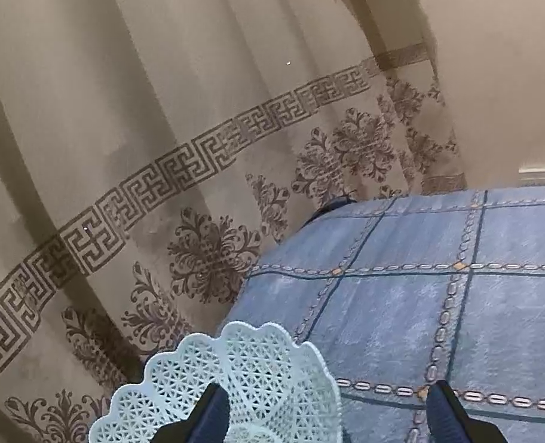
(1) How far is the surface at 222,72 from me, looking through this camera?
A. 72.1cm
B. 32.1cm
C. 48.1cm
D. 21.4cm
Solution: C
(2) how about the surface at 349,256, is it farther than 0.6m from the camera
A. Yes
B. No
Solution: B
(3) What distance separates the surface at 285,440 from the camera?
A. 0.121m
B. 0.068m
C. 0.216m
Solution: C
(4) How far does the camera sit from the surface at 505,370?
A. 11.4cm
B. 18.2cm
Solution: B
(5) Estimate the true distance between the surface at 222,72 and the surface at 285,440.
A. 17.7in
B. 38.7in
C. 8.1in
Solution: A
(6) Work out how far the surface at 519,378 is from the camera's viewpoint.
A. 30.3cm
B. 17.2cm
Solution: B
